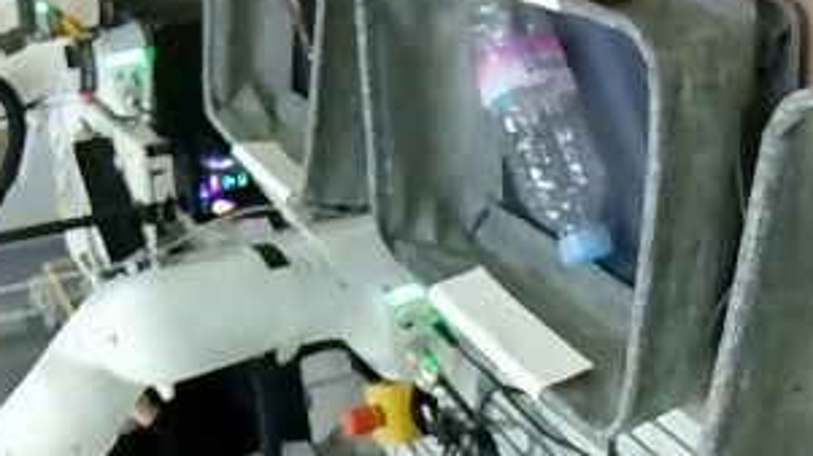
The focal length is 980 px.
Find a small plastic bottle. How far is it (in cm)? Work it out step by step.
Position in the image: (528, 84)
Edges: (503, 148), (584, 117)
Size in the image = sqrt((584 - 503)^2 + (148 - 117)^2) = 87 px
Actual size: about 5.4 cm
Distance = focal length * actual size / size in the image = 980 * 5.4 / 87 = 60.8 cm
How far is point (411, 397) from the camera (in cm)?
113.4
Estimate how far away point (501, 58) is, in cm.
57.7
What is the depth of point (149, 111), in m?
2.005
